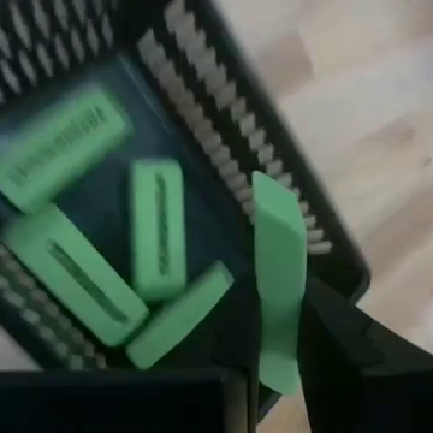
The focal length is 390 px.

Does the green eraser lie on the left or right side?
Left.
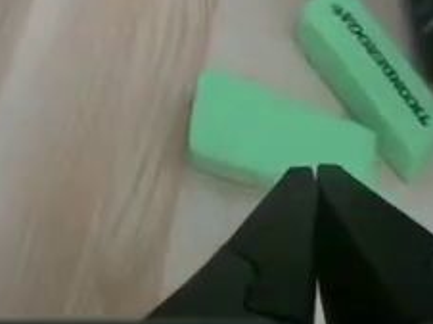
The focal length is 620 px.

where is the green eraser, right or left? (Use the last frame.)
Right.
